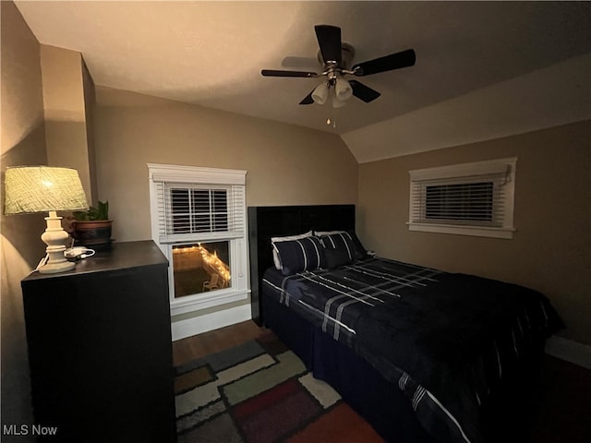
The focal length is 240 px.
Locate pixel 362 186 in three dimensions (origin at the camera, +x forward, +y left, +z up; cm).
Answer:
(393, -109, 57)

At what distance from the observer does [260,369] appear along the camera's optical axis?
2045 mm

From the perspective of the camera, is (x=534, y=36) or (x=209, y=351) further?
(x=209, y=351)

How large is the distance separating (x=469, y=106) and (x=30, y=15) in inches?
133

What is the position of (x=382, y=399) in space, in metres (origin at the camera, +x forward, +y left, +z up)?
(1.42, -0.51, -1.04)

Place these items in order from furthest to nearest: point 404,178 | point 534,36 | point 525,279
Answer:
point 404,178
point 525,279
point 534,36

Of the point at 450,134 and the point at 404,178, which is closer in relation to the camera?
the point at 450,134

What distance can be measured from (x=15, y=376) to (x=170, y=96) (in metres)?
2.28

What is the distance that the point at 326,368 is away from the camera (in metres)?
1.85

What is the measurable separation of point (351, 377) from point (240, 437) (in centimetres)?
77

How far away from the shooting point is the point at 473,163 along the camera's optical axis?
271 cm

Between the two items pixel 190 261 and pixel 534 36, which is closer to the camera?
pixel 534 36

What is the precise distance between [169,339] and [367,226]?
3.31 metres

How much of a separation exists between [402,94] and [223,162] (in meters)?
1.96

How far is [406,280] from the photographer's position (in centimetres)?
227

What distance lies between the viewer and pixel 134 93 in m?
2.25

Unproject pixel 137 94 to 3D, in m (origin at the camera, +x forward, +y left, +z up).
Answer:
(2.26, 1.49, 1.19)

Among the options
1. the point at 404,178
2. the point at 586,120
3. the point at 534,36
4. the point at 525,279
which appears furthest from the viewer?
the point at 404,178

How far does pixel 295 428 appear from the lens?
150 cm

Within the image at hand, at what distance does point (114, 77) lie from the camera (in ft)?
6.55

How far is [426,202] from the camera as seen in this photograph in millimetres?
3191

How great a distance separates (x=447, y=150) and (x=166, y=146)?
318cm

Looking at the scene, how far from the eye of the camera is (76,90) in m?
1.69
